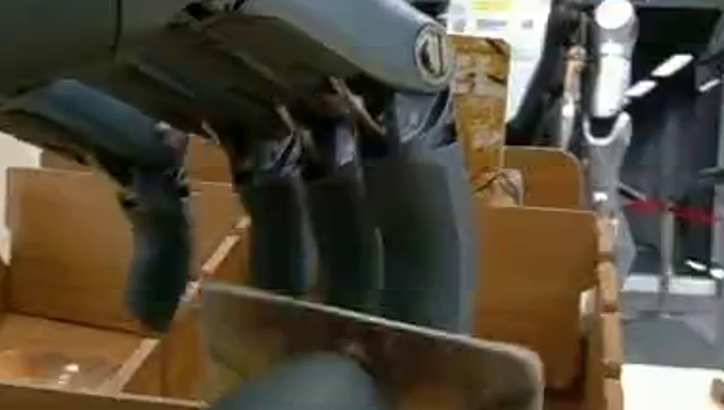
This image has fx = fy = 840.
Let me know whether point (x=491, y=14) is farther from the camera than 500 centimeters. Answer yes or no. No
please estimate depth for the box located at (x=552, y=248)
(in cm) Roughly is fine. Approximately 23 centimeters
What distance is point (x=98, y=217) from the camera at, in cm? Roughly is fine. Approximately 27 centimeters
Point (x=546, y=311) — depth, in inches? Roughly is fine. Approximately 9 inches
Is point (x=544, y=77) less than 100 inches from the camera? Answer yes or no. Yes
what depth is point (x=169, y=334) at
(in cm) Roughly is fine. Approximately 19 centimeters
